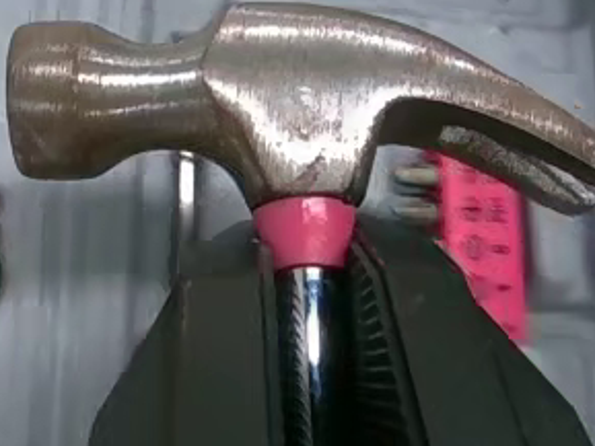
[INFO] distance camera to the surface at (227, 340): 7 centimeters.
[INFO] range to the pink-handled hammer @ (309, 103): 9 centimeters.
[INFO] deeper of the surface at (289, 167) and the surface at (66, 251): The surface at (66, 251).
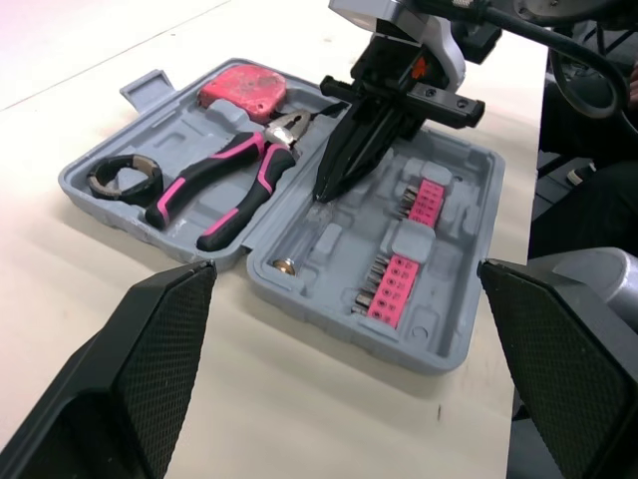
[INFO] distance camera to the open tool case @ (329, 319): 19 centimeters.
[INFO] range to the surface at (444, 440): 17 centimeters.
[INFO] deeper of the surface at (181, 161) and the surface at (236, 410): The surface at (181, 161).
